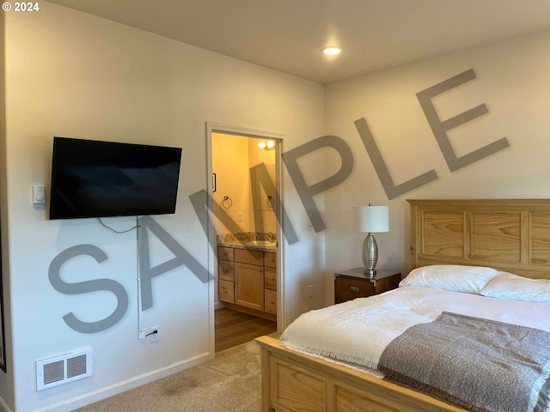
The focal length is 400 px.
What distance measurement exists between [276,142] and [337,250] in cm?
142

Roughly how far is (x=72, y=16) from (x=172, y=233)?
1688 mm

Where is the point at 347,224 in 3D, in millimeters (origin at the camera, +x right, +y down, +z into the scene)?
(812, 207, 4473)

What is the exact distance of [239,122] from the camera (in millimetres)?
3746

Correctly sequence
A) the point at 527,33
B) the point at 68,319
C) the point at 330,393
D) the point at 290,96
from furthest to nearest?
the point at 290,96
the point at 527,33
the point at 68,319
the point at 330,393

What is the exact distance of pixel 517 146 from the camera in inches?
130

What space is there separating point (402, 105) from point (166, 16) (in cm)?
238

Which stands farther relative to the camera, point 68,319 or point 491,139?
point 491,139

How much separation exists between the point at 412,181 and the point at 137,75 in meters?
2.68

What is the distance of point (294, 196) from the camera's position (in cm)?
434

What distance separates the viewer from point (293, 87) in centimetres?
429

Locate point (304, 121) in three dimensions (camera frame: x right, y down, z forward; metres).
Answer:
(0.33, -0.94, 4.43)

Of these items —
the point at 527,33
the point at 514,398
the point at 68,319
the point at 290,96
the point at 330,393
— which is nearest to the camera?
the point at 514,398

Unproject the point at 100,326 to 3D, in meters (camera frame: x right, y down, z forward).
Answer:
(-1.25, 0.86, 2.85)

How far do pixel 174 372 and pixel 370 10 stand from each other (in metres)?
3.12

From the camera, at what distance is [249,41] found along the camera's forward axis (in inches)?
130

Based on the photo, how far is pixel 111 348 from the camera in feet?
9.55

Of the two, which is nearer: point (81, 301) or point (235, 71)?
point (81, 301)

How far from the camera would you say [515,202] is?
10.6 feet

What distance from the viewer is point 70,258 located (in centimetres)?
270

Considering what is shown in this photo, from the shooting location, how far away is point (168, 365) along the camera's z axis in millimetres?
3236

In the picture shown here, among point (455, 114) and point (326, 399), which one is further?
point (455, 114)

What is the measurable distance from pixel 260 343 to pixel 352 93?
9.73 feet
